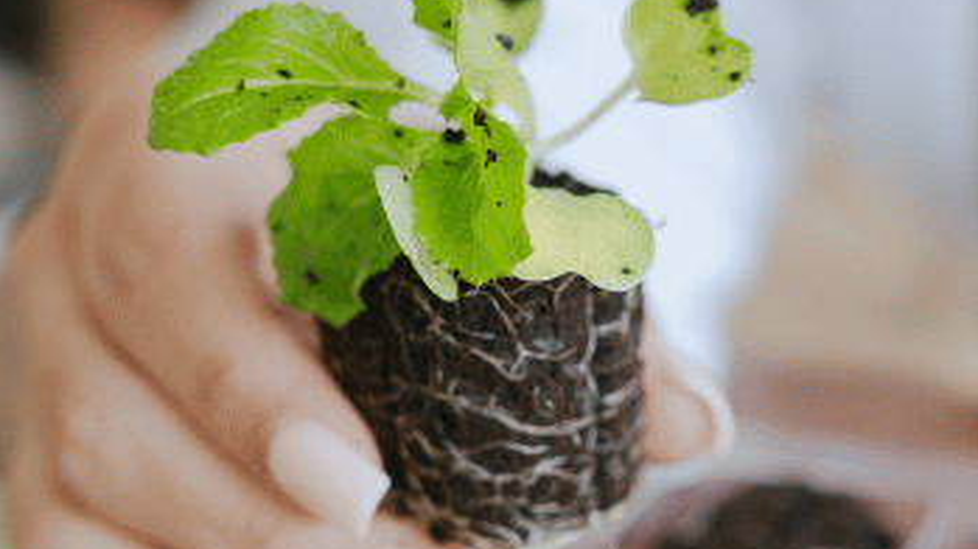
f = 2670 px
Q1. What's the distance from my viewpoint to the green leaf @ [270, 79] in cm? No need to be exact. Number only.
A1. 31

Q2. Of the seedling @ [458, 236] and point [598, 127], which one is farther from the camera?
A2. point [598, 127]

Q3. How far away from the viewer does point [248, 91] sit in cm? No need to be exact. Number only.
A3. 31

